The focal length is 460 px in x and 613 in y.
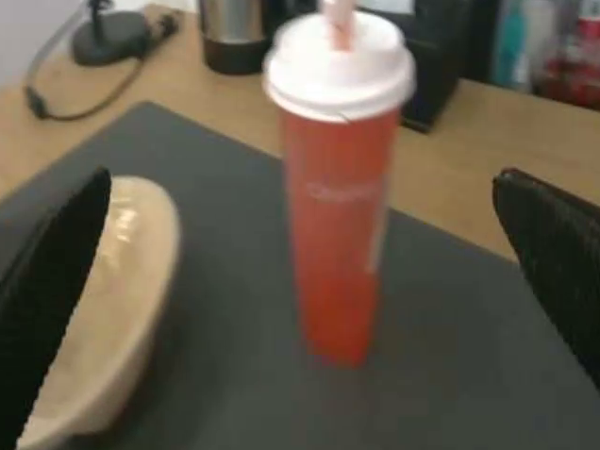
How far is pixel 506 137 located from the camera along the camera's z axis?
571mm

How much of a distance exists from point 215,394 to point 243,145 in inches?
10.91

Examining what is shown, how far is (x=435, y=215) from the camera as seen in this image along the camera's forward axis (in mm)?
483

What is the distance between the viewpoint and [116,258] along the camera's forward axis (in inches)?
15.82

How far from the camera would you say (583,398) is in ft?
1.16

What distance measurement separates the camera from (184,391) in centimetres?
35.8

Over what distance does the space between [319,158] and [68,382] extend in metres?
0.23

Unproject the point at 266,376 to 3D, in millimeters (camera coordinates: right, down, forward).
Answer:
(-27, 89, 365)

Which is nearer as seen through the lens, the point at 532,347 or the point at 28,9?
the point at 532,347

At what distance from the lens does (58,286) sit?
0.296 feet

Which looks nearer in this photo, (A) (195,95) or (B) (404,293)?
(B) (404,293)

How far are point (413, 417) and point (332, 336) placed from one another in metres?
0.07

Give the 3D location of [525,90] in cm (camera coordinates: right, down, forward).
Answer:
(41.3, -18.8, 86.4)

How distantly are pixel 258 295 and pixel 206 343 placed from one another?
58mm

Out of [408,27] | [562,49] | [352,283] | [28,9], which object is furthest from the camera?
[28,9]

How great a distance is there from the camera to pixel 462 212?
1.587 ft

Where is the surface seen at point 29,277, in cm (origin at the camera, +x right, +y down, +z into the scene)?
(-5.0, 0.7, 8.1)

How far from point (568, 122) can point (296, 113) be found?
1.556ft

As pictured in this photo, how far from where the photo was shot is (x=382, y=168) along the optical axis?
0.28 metres

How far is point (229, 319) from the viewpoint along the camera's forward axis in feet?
1.31

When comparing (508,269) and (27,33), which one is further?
(27,33)

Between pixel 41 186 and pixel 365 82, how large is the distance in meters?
0.45

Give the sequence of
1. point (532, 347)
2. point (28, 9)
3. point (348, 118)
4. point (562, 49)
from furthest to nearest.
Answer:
point (28, 9), point (562, 49), point (532, 347), point (348, 118)
